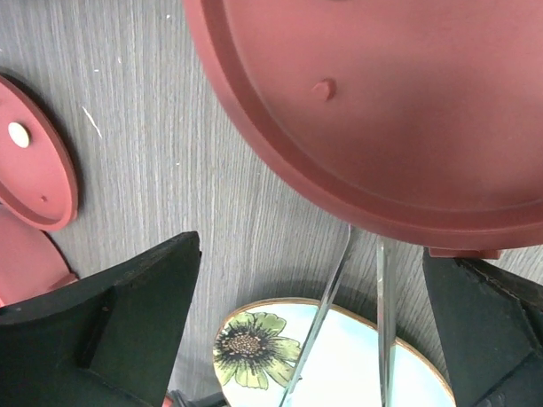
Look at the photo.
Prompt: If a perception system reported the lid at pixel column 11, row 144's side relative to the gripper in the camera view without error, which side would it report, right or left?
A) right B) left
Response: B)

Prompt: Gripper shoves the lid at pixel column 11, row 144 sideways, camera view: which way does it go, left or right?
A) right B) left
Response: B)

